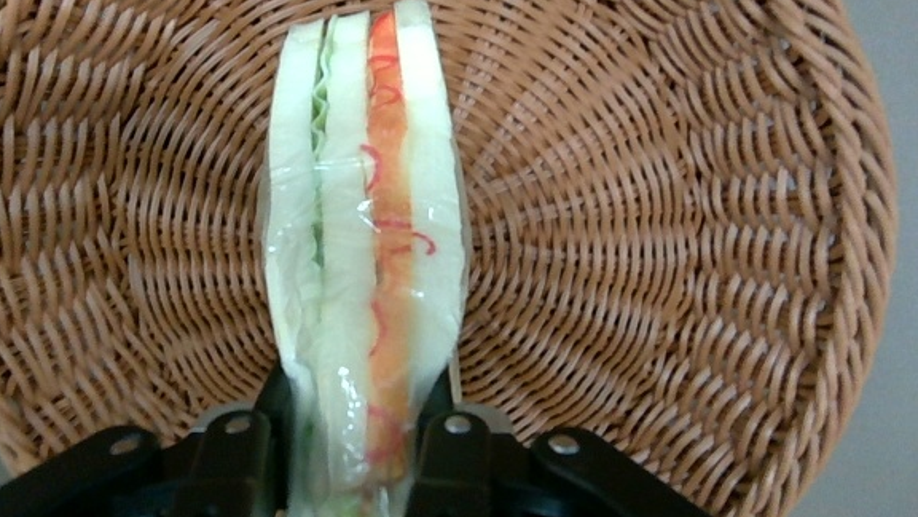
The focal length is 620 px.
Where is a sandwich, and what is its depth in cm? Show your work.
Position in the image: (367, 268)
Edges: (265, 276), (466, 276)
Size in the image = 466 - 265 = 201 px
True size ≈ 4.6 cm
Depth = focal length × true size / size in the image = 620 × 4.6 / 201 = 14.2 cm
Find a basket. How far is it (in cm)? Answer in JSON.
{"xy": [663, 107], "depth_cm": 21.9}
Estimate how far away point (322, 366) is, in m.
0.131
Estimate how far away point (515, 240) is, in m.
0.228
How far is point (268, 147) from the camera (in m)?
0.158
